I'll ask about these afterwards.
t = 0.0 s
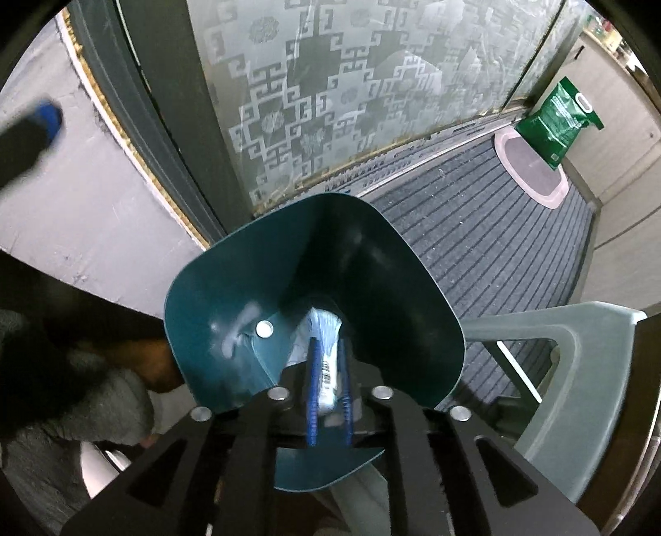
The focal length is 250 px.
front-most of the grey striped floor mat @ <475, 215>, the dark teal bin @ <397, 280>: The dark teal bin.
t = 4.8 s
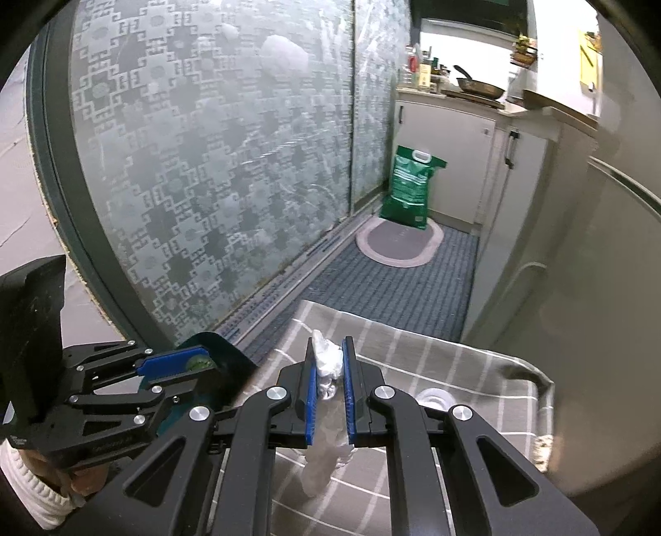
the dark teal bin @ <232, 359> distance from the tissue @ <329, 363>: 433 mm.
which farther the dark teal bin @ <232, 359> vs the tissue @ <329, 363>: The dark teal bin.
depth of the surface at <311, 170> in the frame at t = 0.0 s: 378 mm.
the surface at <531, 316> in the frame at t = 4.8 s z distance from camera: 381 mm.
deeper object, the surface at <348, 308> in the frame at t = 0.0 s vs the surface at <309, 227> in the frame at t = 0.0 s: The surface at <348, 308> in the frame at t = 0.0 s.
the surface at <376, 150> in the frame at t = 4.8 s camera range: 1222 mm.
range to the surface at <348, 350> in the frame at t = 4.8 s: 107 mm.
